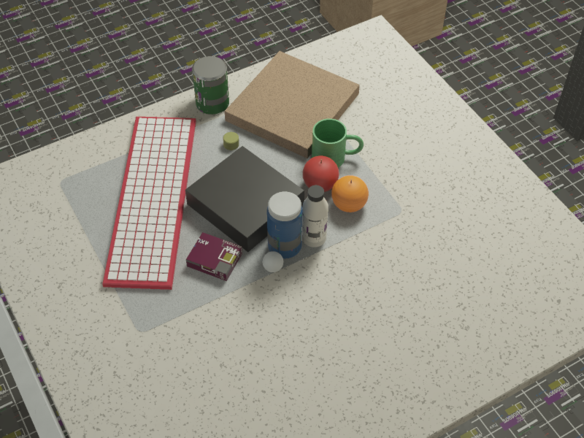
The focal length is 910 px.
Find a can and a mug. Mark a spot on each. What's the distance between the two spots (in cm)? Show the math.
Can: pixel (210, 85), depth ≈ 191.6 cm
Mug: pixel (335, 136), depth ≈ 190.7 cm
Difference in the image plane ≈ 28.3 cm
Depth difference = 191.6 - 190.7 = 0.9 cm
Distance = √(difference in the image plane² + depth difference²) = √(28.3² + 0.9²) = 28.3 cm
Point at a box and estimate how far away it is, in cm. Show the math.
Position in the image: (239, 196)
Edges: (219, 229), (269, 165)
Span in pixels = √((269 - 219)² + (229 - 165)²) = 81 px
True span ≈ 16.8 cm
Distance from the camera = focal length × true span / span in pixels = 910 × 16.8 / 81 = 188.7 cm
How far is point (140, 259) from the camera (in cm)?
173.9
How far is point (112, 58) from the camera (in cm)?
345.4
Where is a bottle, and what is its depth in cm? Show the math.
Position in the image: (314, 217)
Edges: (302, 215), (327, 217)
Span in pixels = √((327 - 302)² + (217 - 215)²) = 25 px
True span ≈ 4.7 cm
Distance from the camera = focal length × true span / span in pixels = 910 × 4.7 / 25 = 171.1 cm
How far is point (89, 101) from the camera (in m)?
3.31
